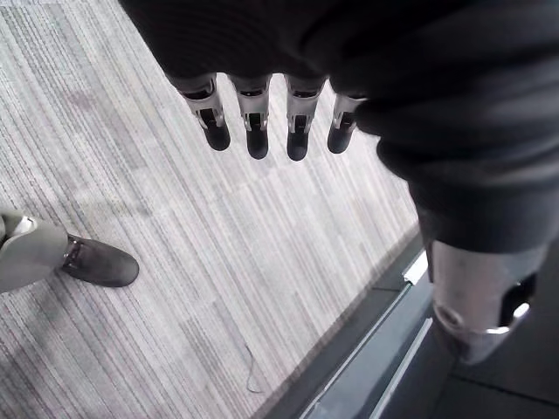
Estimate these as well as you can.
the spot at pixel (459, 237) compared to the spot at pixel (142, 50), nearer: the spot at pixel (459, 237)
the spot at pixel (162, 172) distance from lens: 539 mm
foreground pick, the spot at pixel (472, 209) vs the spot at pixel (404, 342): the spot at pixel (472, 209)
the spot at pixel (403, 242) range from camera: 929 mm
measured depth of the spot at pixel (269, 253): 639 mm
